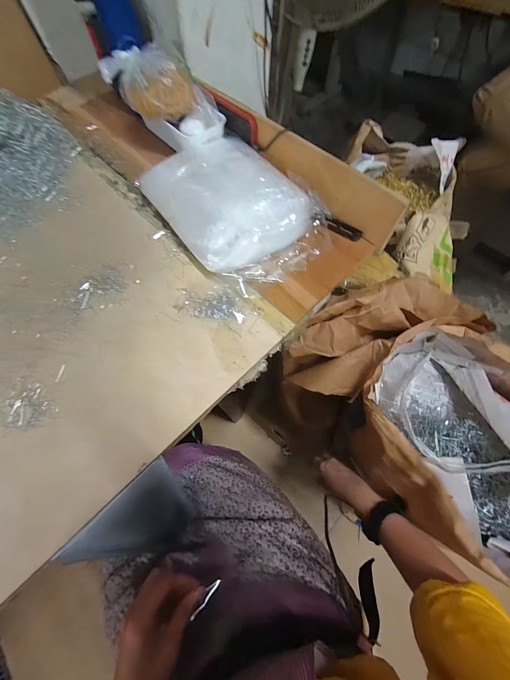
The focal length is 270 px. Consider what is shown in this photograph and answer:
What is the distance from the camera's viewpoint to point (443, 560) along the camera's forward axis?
34.6 cm

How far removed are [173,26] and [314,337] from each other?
567 millimetres

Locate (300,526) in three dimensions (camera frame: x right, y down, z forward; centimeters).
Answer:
(7.3, 30.1, 43.9)

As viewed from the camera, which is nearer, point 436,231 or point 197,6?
point 197,6

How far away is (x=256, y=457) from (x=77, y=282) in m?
0.839

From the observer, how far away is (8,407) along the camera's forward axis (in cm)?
34.8

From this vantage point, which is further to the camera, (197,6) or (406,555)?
(197,6)

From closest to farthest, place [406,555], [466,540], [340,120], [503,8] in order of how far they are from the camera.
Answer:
1. [466,540]
2. [406,555]
3. [503,8]
4. [340,120]

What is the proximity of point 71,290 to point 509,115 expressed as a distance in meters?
1.784

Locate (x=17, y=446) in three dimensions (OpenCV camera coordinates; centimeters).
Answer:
(-29.0, 13.0, 33.1)

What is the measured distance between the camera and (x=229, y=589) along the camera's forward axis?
0.350m

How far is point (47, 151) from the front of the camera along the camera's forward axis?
51.2cm

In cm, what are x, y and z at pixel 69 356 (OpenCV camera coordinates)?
(-25.7, 2.3, 37.6)

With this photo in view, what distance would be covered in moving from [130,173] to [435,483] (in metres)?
0.717

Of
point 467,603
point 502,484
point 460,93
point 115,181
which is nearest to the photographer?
point 467,603

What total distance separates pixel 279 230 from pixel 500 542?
1.865 feet

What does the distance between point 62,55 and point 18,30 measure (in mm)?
74

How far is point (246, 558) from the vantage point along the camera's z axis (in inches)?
15.39

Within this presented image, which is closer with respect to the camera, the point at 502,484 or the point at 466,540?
the point at 466,540

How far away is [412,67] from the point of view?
1.585 meters

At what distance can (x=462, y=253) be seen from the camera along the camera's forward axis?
141.2cm

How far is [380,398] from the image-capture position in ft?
1.763

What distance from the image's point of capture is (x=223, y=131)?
1.576 ft
